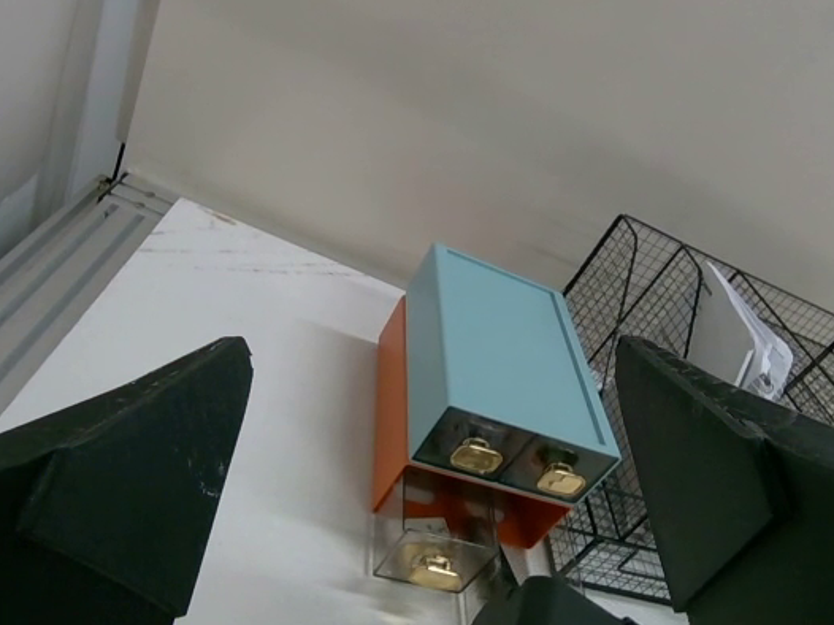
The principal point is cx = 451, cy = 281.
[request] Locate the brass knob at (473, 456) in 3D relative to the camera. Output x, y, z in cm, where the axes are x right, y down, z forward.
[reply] 1.7, 13.5, 48.0
